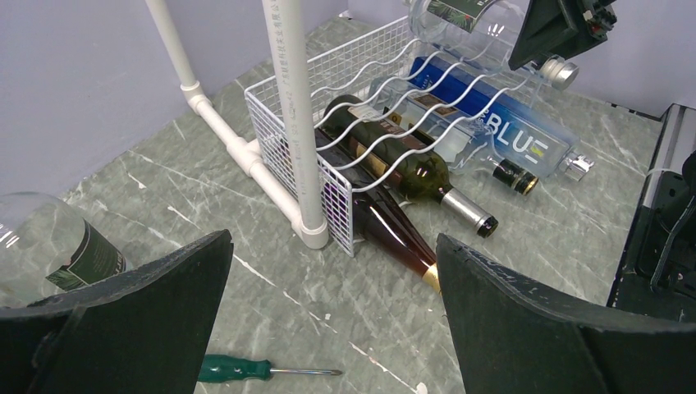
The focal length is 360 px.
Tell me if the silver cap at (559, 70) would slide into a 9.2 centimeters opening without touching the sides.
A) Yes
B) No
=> A
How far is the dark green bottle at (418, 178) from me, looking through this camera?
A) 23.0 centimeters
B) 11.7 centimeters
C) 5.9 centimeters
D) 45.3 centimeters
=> D
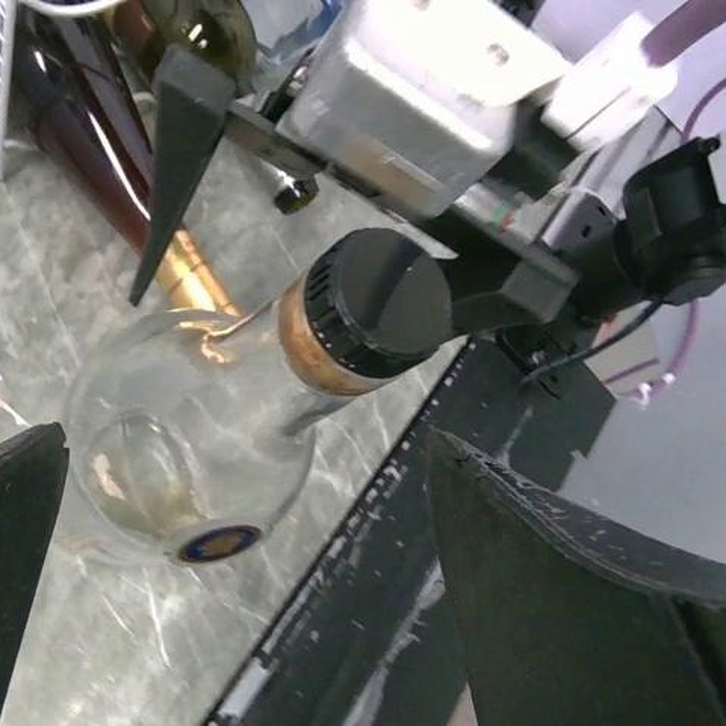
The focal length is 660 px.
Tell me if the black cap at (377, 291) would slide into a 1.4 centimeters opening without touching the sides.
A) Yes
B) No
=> B
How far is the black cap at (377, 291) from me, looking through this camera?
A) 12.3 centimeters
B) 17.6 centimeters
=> A
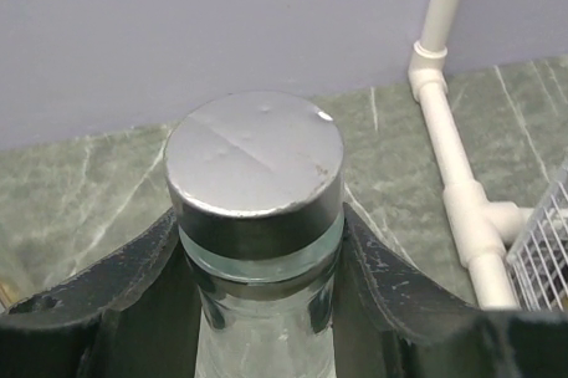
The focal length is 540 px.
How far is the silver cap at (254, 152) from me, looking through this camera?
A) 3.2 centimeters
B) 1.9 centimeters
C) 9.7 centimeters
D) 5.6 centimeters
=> C
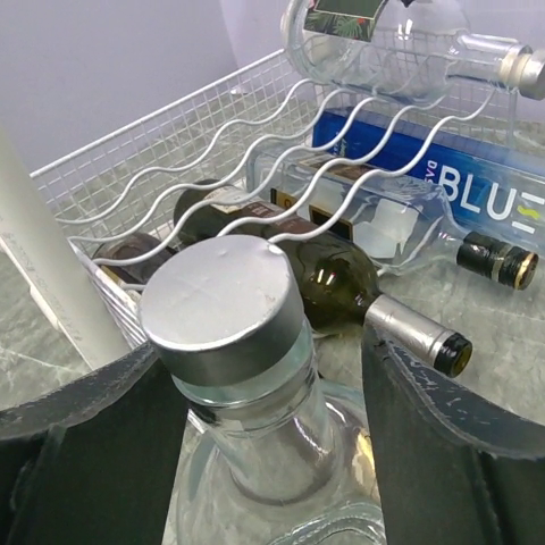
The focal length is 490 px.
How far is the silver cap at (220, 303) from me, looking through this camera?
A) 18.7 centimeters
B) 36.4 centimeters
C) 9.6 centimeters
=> C
